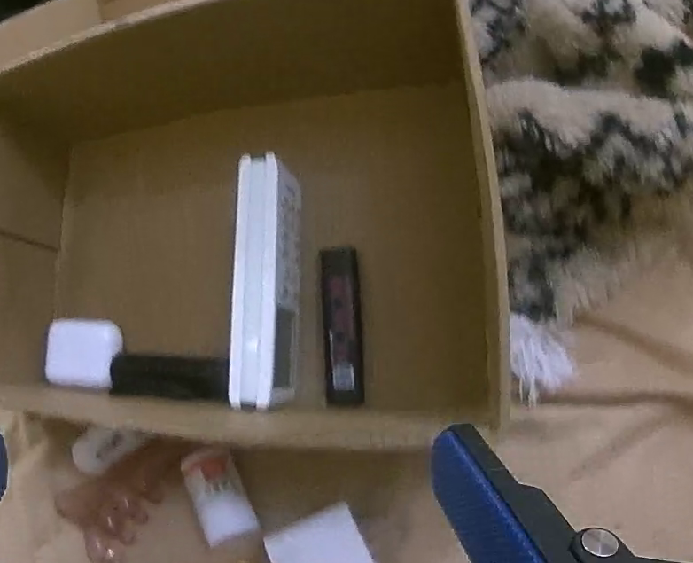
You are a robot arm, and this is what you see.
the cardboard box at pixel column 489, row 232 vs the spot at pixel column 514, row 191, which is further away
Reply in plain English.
The farther one is the spot at pixel column 514, row 191.
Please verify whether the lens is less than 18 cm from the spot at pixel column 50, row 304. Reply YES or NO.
NO
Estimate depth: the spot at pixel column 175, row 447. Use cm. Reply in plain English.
Approximately 27.8 cm.
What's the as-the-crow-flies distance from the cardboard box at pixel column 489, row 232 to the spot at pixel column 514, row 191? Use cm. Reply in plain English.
8.3 cm
